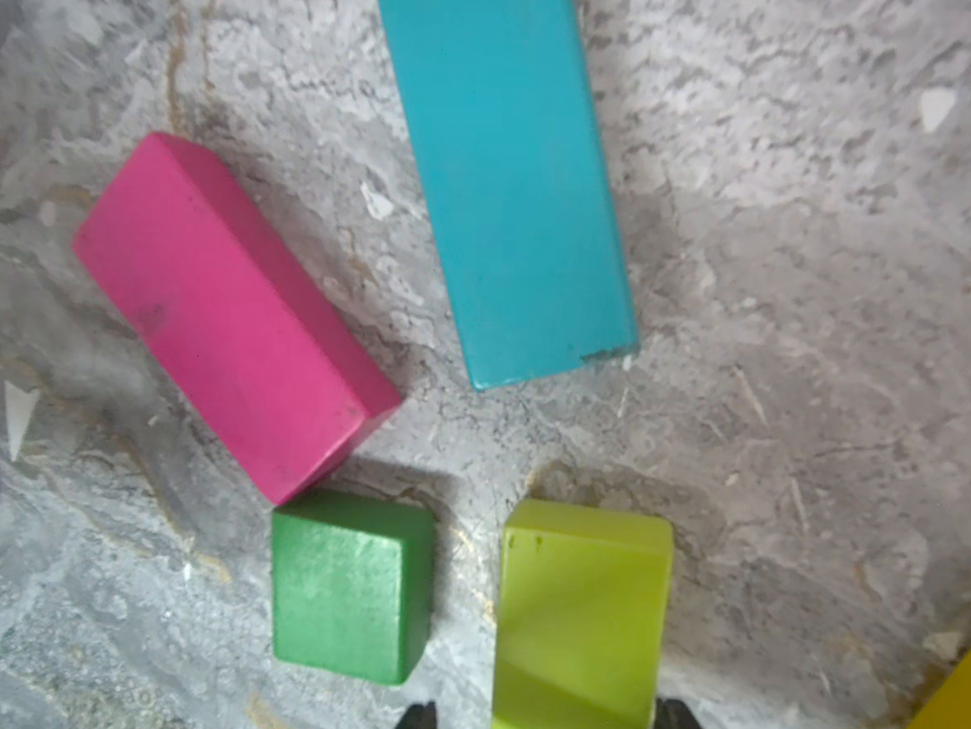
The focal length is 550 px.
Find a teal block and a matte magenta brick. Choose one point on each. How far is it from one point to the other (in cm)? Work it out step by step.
Teal block: at (479, 12), depth ~ 8.3 cm
Matte magenta brick: at (182, 250), depth ~ 10.0 cm
Difference in the image plane ~ 6.3 cm
Depth difference = 10.0 - 8.3 = 1.7 cm
Total distance = sqrt(difference in the image plane**2 + depth difference**2) = sqrt(6.3**2 + 1.7**2) = 6.5 cm
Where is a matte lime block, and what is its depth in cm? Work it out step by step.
Location: (584, 577)
Edge pixels: (495, 668), (655, 689)
Size in pixels = sqrt((655 - 495)**2 + (689 - 668)**2) = 161 px
Real size ~ 2.8 cm
Distance from the camera = focal length * real size / size in pixels = 550 * 2.8 / 161 = 9.6 cm
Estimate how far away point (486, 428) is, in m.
0.112
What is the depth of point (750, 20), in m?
0.090
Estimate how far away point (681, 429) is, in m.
0.104
